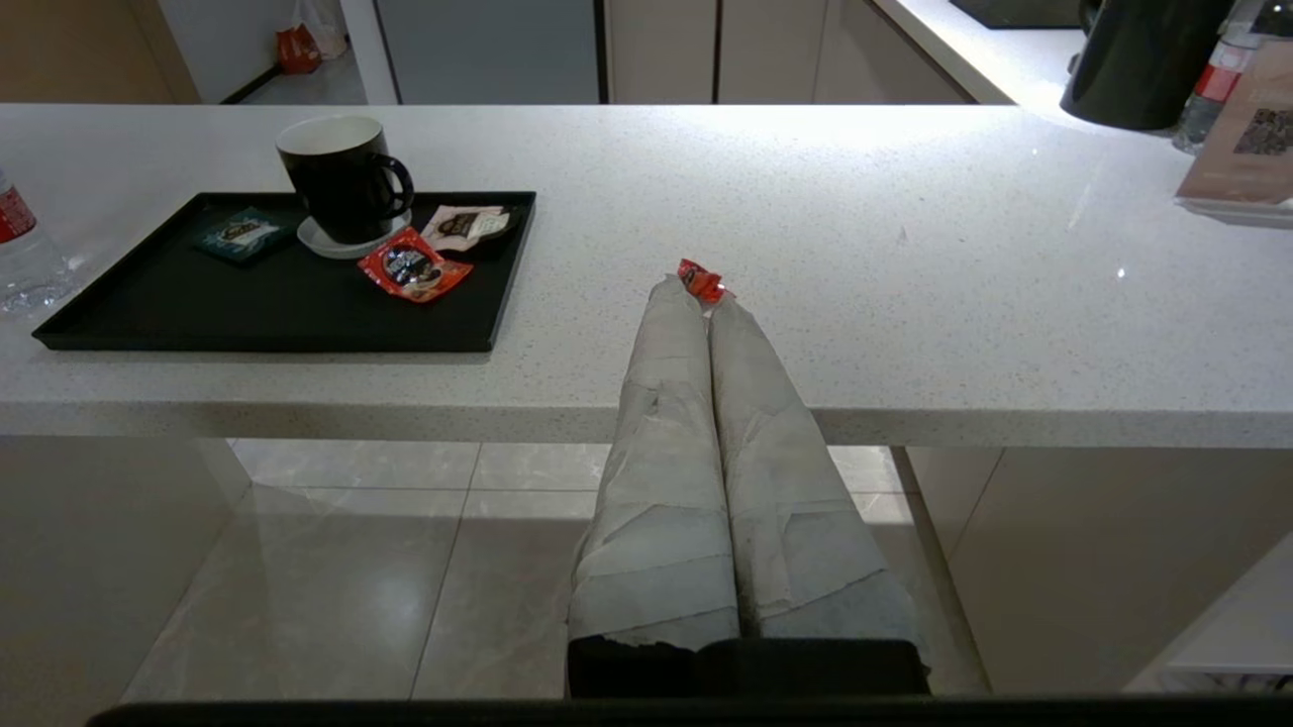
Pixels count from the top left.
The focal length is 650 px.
[request] In the picture, is the small red sachet further left or further right than the black kettle tray at (173, 301)?
[reply] right
[request] Do you think the small red sachet is narrow enough for the gripper fingers if they open to 6 cm?
[reply] no
